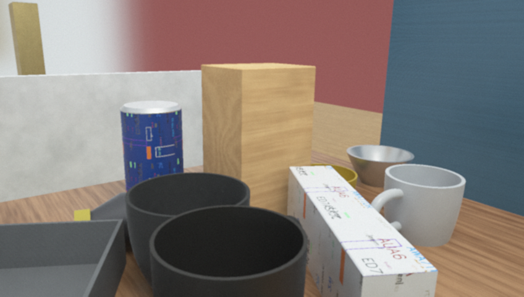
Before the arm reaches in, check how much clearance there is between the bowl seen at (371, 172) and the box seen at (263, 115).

11 centimetres.

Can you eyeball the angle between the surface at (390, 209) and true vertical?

6 degrees.

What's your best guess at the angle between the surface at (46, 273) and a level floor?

0 degrees.

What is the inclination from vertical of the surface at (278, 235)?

1 degree.

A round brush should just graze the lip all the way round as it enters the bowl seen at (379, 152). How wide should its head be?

8 centimetres.

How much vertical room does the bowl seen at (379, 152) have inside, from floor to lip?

4 centimetres.

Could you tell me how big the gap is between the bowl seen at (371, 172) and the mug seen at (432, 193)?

7 centimetres.

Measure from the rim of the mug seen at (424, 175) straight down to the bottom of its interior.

6 centimetres.

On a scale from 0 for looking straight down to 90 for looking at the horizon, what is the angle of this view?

75 degrees.

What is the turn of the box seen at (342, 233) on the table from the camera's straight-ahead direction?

8 degrees.

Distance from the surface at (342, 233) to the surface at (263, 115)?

16 centimetres.

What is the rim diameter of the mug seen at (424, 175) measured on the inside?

7 centimetres.

